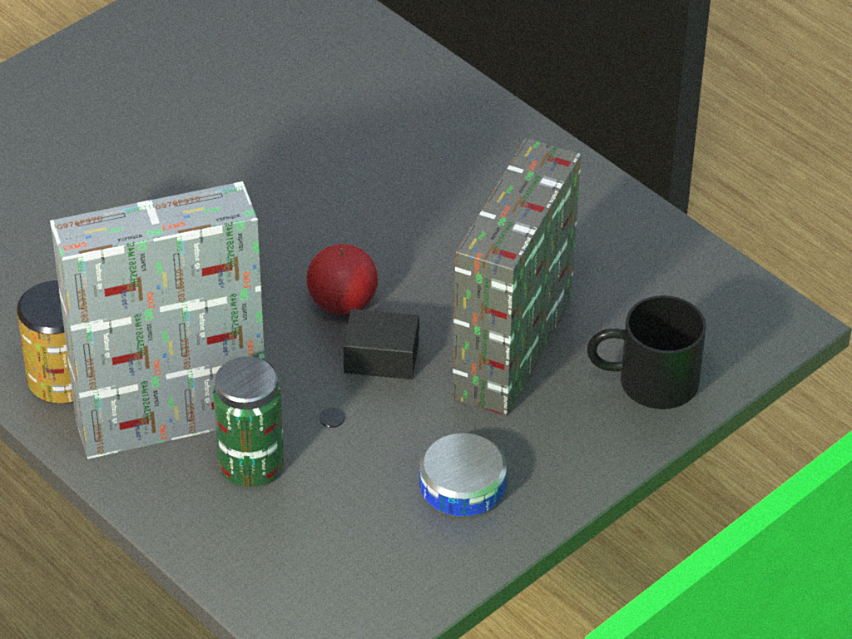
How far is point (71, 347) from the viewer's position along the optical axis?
2.533 m

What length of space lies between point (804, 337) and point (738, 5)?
1614 millimetres

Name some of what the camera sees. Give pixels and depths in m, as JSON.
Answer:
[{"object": "coin", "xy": [331, 418], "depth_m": 2.664}, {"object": "jar", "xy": [248, 421], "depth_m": 2.526}]

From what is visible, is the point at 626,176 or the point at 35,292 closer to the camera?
the point at 35,292

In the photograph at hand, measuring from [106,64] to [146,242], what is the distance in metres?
0.651

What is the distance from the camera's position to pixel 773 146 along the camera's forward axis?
403.7 cm

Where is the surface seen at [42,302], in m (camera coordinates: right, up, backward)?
(-0.380, 0.017, -2.623)

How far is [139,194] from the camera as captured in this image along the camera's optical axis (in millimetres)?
2894

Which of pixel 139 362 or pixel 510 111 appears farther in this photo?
pixel 510 111

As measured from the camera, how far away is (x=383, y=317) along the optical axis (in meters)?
2.708

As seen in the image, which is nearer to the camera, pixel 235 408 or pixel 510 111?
pixel 235 408

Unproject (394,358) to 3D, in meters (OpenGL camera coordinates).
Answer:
(-0.032, -0.039, -2.684)

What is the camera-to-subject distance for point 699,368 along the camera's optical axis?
8.754ft

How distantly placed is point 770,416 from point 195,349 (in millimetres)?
1295

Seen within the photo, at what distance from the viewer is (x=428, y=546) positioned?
255.2cm

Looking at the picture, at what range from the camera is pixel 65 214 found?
2.871 meters

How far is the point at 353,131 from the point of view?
116.90 inches

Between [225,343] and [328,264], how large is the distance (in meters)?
0.201
